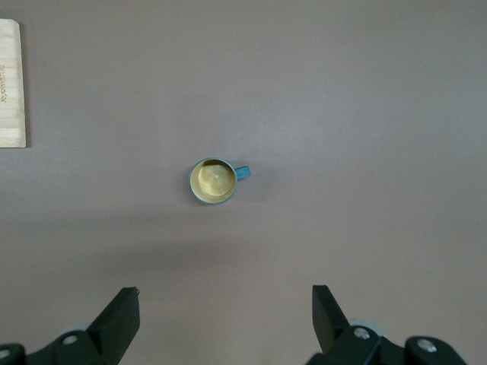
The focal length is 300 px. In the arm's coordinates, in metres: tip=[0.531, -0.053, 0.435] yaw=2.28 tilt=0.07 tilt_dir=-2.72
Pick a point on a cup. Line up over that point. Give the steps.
Cup: pixel (214, 178)
Spot straight below the gripper: (234, 201)
Offset right in the image: about -0.038 m
Offset up in the image: about 0.049 m
Image right, in the arm's axes = (cos(yaw), sin(yaw)) = (cos(2.28), sin(2.28)) = (-0.651, 0.759)
Image up, in the arm's axes = (-sin(yaw), cos(yaw)) = (-0.759, -0.651)
Move = offset right * image right + offset up * image up = -0.038 * (-0.651, 0.759) + 0.049 * (-0.759, -0.651) = (-0.012, -0.061) m
Goal = tip + move = (0.531, -0.053) + (-0.012, -0.061) = (0.519, -0.114) m
Distance to move = sqrt((-0.012)^2 + (-0.061)^2) = 0.062 m
Lined up before the move (within 0.02 m)? 0.062 >= 0.02, so no
